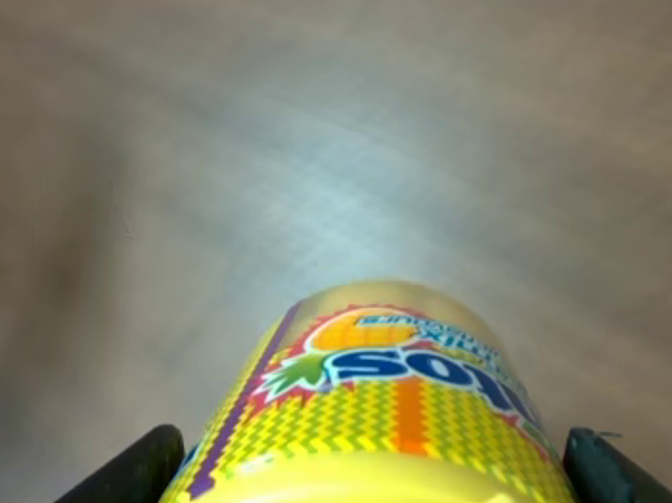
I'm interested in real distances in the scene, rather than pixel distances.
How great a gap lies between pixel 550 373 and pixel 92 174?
0.745 ft

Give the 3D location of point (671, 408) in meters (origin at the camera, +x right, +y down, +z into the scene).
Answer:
(0.097, 0.046, 0.175)

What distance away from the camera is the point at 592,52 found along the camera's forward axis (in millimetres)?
219

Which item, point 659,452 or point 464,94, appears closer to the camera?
point 659,452

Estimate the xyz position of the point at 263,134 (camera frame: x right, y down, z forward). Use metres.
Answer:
(-0.031, -0.050, 0.269)

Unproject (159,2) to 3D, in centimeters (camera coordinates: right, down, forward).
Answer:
(-9.2, -13.0, 32.5)

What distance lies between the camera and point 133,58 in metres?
0.32

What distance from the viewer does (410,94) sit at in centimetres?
24.5

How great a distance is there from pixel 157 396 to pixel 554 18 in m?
0.21

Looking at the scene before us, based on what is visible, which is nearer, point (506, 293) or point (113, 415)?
point (506, 293)

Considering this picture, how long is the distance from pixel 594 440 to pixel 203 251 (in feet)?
0.66

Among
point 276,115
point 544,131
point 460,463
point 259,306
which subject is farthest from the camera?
point 276,115

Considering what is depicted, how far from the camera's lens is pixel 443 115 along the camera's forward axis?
236 millimetres

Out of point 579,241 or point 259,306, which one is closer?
point 579,241

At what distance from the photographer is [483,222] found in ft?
0.71

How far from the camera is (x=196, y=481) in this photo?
0.07 metres

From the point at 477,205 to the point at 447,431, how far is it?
0.530 feet

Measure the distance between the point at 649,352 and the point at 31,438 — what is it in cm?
24.1

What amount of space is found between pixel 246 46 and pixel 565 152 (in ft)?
0.52

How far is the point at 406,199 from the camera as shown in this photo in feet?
0.76

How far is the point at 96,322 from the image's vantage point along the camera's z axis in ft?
0.90

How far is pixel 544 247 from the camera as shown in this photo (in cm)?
20.4

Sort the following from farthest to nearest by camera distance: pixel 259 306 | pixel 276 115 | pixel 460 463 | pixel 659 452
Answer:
pixel 276 115 → pixel 259 306 → pixel 659 452 → pixel 460 463
